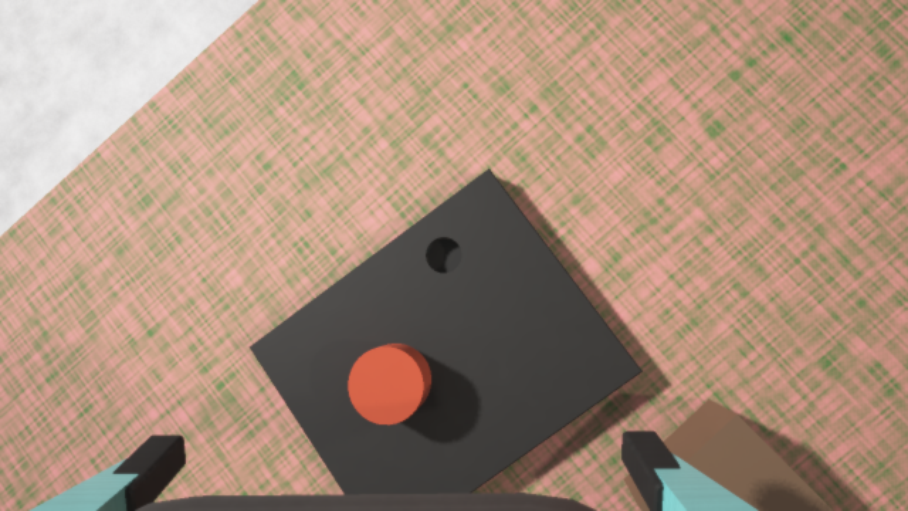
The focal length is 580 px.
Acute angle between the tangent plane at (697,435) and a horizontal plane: 90°
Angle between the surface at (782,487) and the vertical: 90°
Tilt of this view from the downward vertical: 9°
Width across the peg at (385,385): 22 mm
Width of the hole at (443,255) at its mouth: 11 mm
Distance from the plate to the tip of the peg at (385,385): 14 mm
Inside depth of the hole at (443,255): 5 mm
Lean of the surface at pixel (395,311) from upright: 90°
